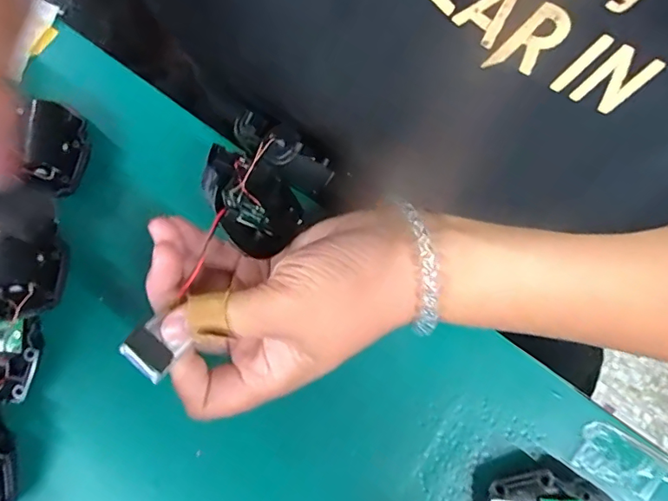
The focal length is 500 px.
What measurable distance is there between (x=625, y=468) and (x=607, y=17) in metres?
0.21

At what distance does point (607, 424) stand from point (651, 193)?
0.441ft

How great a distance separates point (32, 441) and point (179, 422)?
0.07 m

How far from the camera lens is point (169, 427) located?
10.41 inches

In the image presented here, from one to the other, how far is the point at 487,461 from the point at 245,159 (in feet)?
0.63

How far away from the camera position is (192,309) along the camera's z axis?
201mm

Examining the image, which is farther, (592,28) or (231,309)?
(231,309)

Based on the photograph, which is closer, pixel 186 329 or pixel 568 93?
pixel 568 93

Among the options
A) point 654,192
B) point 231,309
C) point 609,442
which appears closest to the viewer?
point 654,192

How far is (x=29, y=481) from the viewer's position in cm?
24.4

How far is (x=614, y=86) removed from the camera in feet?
0.46

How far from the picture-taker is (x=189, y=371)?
0.21 metres

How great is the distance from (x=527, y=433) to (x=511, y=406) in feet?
0.05

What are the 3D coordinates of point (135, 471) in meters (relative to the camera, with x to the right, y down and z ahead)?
(-0.103, 0.115, 0.255)

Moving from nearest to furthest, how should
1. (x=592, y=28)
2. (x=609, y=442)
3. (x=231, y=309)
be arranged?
1. (x=592, y=28)
2. (x=231, y=309)
3. (x=609, y=442)

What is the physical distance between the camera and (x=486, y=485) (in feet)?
0.80

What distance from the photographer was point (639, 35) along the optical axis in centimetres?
13.0

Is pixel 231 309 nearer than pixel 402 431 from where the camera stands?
Yes

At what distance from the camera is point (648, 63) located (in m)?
0.13

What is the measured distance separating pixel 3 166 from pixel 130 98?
0.15 m

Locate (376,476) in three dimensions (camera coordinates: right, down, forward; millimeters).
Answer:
(20, 112, 250)

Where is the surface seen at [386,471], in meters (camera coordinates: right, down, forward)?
(0.025, 0.109, 0.249)

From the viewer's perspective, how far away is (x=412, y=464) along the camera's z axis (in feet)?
0.81
